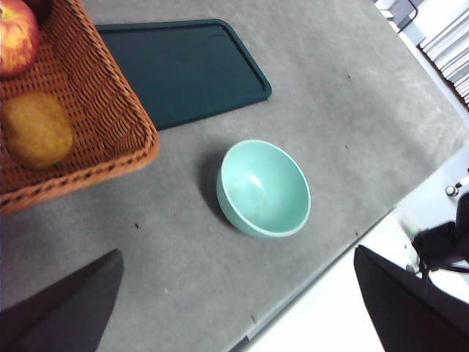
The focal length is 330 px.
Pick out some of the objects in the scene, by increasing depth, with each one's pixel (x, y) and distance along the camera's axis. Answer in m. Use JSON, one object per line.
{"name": "brown potato", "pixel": [37, 130], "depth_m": 0.286}
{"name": "red apple", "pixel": [19, 30], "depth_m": 0.299}
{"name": "brown wicker basket", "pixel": [114, 136], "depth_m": 0.353}
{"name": "mint green bowl", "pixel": [261, 191], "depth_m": 0.431}
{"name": "dark green tray", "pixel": [181, 72], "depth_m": 0.469}

